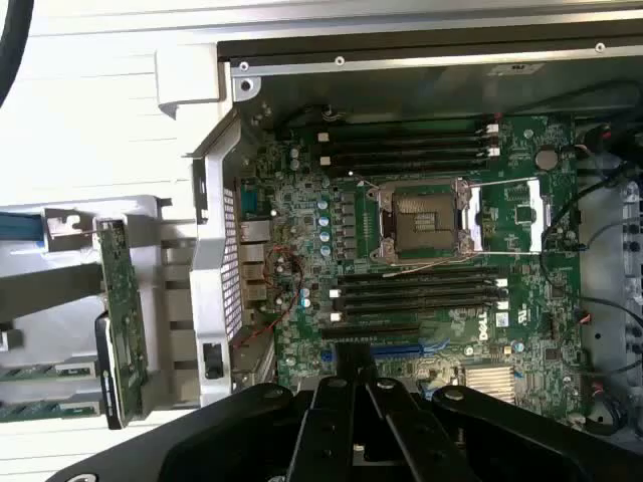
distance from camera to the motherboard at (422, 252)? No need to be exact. 14 inches
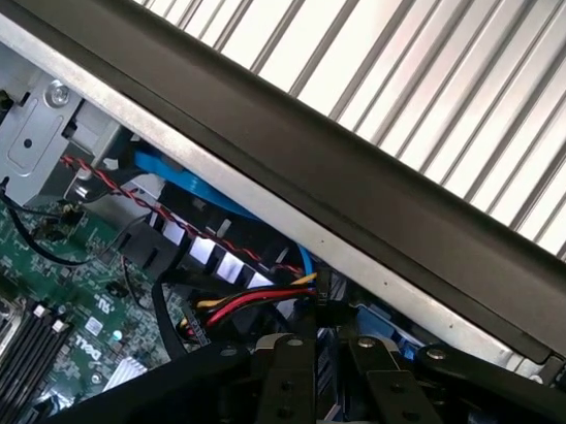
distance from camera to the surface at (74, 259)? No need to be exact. 14 inches
